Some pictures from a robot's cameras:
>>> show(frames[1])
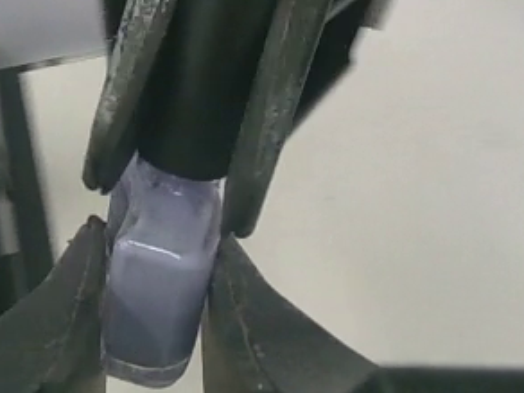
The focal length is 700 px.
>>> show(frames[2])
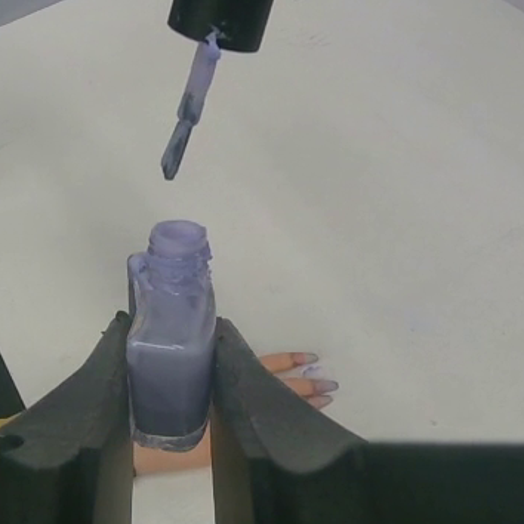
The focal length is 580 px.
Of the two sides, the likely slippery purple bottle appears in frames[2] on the left.
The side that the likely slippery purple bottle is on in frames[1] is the left.
